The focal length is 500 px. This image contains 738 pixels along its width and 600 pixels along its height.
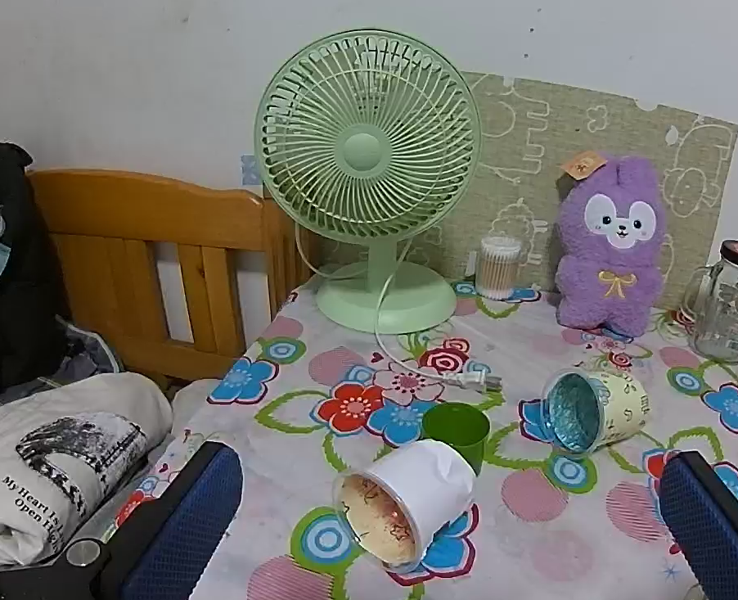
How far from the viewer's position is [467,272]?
701mm

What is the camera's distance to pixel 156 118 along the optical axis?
0.71 meters

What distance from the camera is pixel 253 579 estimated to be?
0.29 meters

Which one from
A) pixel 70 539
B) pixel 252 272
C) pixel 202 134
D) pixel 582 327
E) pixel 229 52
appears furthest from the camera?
pixel 252 272

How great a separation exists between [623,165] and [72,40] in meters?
0.90

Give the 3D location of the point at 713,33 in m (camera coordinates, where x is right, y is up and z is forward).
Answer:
(0.425, 0.349, 0.464)

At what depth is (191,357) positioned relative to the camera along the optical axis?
0.86m

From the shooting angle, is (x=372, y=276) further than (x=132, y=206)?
No

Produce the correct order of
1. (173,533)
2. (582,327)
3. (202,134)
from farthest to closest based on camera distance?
(202,134)
(582,327)
(173,533)

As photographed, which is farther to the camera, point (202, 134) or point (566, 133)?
point (202, 134)

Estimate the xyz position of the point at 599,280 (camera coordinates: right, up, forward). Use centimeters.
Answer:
(27.0, 2.4, 54.9)

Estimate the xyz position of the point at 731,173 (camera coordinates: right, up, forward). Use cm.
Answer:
(48.3, 17.6, 53.5)

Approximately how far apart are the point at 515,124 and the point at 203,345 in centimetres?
61.1

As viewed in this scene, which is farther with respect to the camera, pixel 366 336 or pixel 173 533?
pixel 366 336

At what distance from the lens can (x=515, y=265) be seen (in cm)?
63.2

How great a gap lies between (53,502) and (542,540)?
45.6 centimetres

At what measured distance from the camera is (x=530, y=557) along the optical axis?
30.2cm

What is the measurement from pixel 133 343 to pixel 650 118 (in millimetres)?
935

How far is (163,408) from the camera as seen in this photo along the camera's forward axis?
66.7cm

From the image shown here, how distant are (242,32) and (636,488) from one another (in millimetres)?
717

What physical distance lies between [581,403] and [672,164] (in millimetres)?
383

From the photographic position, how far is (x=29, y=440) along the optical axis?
0.47 meters

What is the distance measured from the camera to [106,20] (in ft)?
2.15
